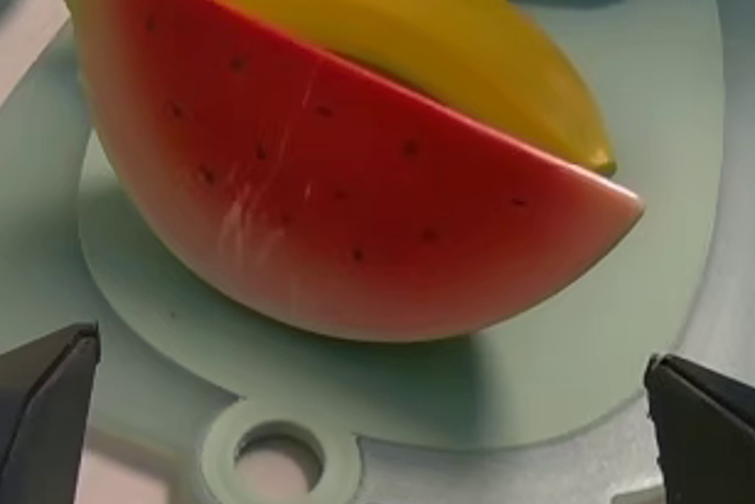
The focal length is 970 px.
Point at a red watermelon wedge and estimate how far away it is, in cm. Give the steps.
Pixel: (333, 197)
Edge pixels: (85, 83), (544, 297)
Span in pixels = √((544 − 85)² + (297 − 83)²) = 506 px
True span ≈ 10.4 cm
Distance from the camera = focal length × true span ÷ span in pixels = 970 × 10.4 ÷ 506 = 19.9 cm
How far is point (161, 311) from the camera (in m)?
0.21
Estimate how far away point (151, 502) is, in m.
0.19
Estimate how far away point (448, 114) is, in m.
0.18
